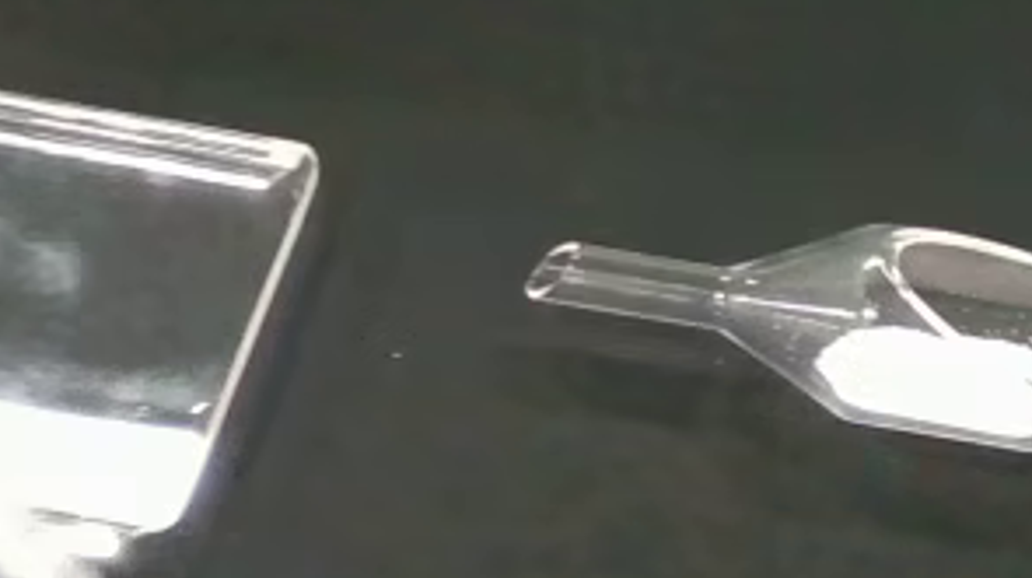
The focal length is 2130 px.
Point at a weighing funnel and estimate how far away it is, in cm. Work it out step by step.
Location: (876, 345)
Endpoints: (815, 404), (844, 232)
Apparent size = sqrt((844 - 815)**2 + (404 - 232)**2) = 174 px
Physical size ~ 3.1 cm
Depth = focal length * physical size / apparent size = 2130 * 3.1 / 174 = 37.9 cm
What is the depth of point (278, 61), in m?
0.438
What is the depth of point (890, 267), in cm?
37.2
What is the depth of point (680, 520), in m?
0.369
